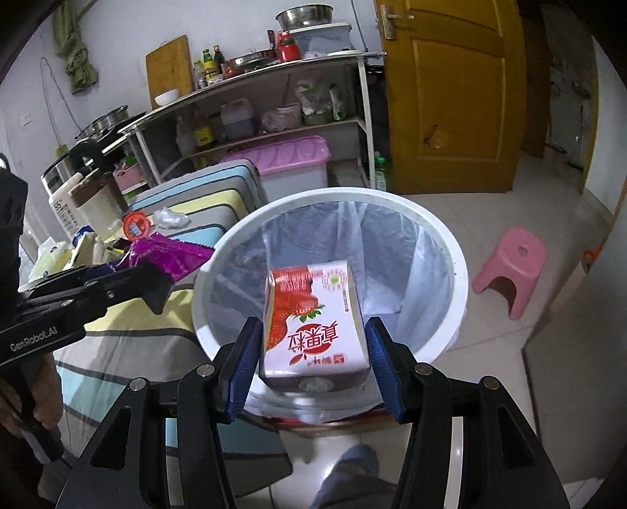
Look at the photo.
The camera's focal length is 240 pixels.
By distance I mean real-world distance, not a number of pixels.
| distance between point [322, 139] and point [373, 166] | 28.9 centimeters |
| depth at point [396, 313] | 31.7 centimeters |
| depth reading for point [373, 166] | 95.1 centimeters |
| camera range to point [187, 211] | 33.8 centimeters |
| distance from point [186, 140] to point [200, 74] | 40.2 centimeters |
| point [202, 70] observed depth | 89.5 centimeters |
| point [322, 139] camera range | 103.8 centimeters |
